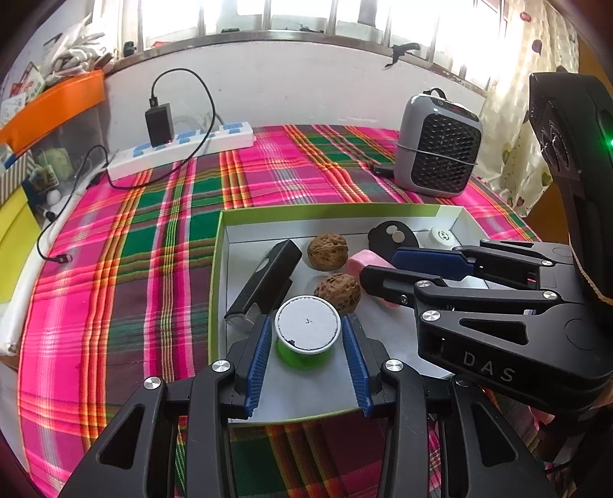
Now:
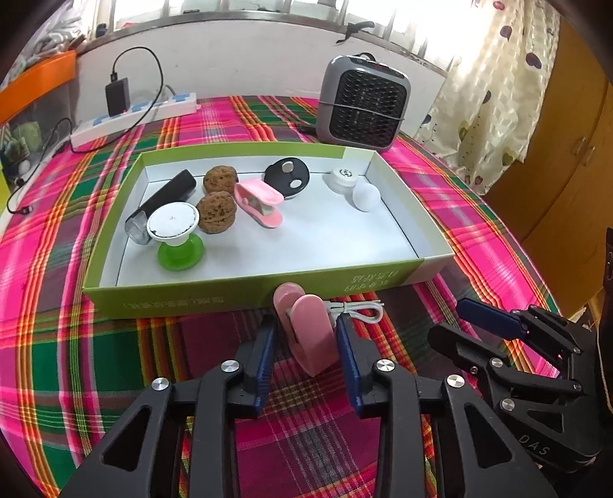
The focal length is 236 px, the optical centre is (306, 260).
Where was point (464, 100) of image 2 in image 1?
[505, 121]
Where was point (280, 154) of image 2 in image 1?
[379, 215]
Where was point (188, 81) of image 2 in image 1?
[234, 106]
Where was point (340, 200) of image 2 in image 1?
hidden
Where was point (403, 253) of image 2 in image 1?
hidden
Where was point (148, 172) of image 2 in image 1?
[229, 233]
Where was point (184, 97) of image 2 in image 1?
[238, 128]
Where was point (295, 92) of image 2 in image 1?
[348, 121]
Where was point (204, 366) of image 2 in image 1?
[349, 460]
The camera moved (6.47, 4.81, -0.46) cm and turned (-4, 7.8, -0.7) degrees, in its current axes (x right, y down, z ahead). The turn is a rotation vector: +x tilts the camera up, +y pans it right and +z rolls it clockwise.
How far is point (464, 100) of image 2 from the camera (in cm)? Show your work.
Same point in image 1: (505, 121)
Lens distortion: too large to triangulate
Estimated depth ~ 48.9 cm
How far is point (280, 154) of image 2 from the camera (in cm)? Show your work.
Same point in image 1: (379, 215)
Lens distortion: too large to triangulate
Estimated depth ~ 20.8 cm
